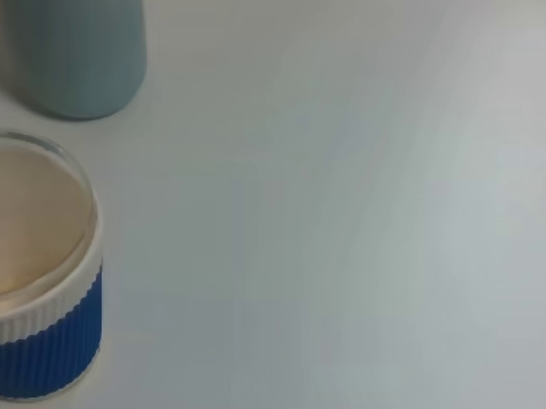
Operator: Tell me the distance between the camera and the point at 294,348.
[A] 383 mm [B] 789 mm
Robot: [A]
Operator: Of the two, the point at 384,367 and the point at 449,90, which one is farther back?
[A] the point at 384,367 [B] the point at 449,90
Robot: [B]
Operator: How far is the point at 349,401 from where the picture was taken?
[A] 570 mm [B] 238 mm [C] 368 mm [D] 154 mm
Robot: [C]
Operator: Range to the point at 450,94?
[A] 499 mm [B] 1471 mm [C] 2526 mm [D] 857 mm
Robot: [A]
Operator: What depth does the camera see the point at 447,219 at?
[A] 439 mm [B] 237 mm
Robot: [A]
